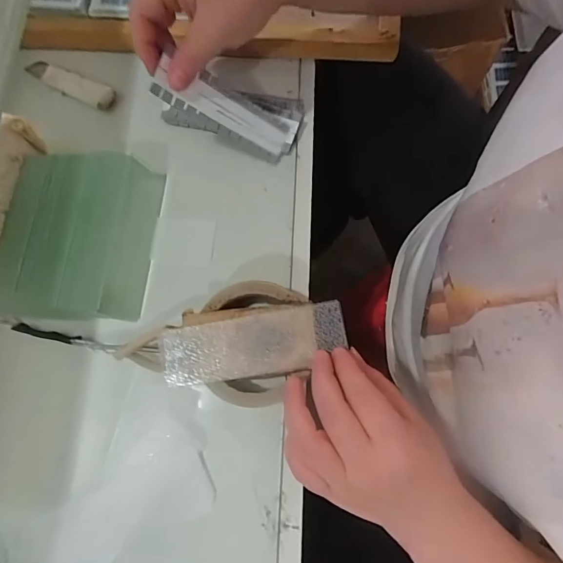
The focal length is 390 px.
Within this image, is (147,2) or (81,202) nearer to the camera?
(147,2)

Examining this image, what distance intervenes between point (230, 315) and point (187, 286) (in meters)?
0.072

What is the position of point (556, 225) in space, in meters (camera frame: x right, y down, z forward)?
(0.161, -0.033, 0.228)

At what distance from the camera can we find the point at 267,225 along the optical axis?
361 mm

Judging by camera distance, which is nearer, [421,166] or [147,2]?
[147,2]

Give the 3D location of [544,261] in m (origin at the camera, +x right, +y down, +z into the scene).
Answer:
(0.158, -0.012, 0.234)

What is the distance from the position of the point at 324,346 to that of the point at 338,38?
300 mm

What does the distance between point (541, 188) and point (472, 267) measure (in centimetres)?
6.5

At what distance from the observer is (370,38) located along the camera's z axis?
15.06 inches

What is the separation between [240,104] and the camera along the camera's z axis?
348mm

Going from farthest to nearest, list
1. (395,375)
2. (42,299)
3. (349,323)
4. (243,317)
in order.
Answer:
(349,323) → (395,375) → (42,299) → (243,317)

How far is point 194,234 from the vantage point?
356 millimetres

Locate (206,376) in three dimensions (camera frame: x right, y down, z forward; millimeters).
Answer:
(-55, 70, 287)

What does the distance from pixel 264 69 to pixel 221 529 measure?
42.2 cm

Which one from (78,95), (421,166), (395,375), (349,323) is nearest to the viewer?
(78,95)

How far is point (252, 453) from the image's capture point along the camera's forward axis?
12.32 inches

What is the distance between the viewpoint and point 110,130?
1.310 feet

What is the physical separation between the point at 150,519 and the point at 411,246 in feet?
1.284

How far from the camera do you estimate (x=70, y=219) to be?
34.9 centimetres

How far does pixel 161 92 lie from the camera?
1.002 feet

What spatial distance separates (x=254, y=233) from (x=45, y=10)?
313mm

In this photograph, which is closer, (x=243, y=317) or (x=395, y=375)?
(x=243, y=317)

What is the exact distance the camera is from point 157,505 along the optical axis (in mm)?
302
